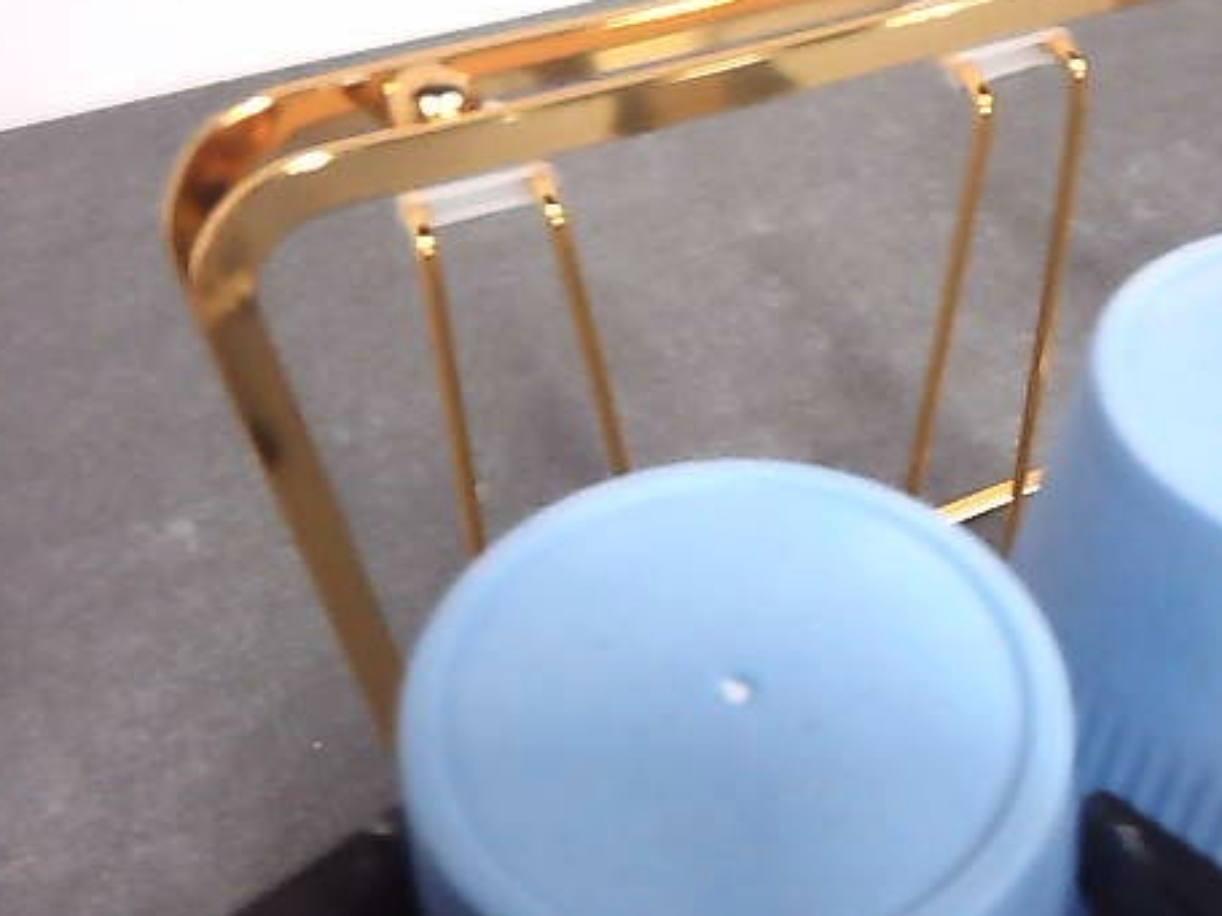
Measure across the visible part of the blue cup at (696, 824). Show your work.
Actual size ≈ 5.1 cm
Edges: (409, 824), (1070, 824)
Apparent size = 1070 - 409 = 661 px
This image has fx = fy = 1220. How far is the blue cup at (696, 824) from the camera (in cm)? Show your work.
Distance = focal length × actual size / apparent size = 1220 × 5.1 / 661 = 9.4 cm
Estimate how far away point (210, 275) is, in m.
0.121
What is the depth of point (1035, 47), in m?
0.177
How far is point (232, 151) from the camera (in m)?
0.120
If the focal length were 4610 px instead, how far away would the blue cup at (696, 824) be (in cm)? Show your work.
Distance = focal length × actual size / apparent size = 4610 × 5.1 / 661 = 35.6 cm
